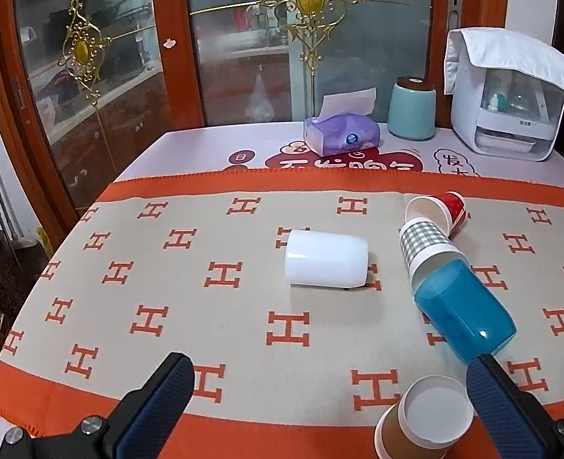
Q1. For my depth test, please say which of the teal canister seen at (411, 111) and the checked paper cup seen at (423, 240) is the farther object.
1. the checked paper cup
2. the teal canister
A1. 2

Q2. Say the depth of the brown paper cup seen at (420, 427).
1. 95 mm
2. 170 mm
A2. 2

Q3. Please give distance of the teal canister seen at (411, 111) from the white cup seen at (327, 258).
1. 924 mm
2. 483 mm
A3. 2

Q4. Is the surface at (215, 321) in excess of 500 mm from the lens?
1. No
2. Yes
A4. 1

Q5. What depth does the camera see the white cup seen at (327, 258) at?
1. 350 mm
2. 162 mm
A5. 1

Q6. Which is closest to the camera between the red paper cup seen at (441, 211) and the purple tissue pack seen at (341, 132)?
1. the purple tissue pack
2. the red paper cup
A6. 2

Q7. how far between the checked paper cup seen at (423, 240) and the red paper cup seen at (441, 211)
1. 65 mm
2. 302 mm
3. 140 mm
A7. 1

Q8. Of the blue plastic cup seen at (465, 311) and the surface at (111, 238), which has the smaller depth?
1. the surface at (111, 238)
2. the blue plastic cup seen at (465, 311)
A8. 2

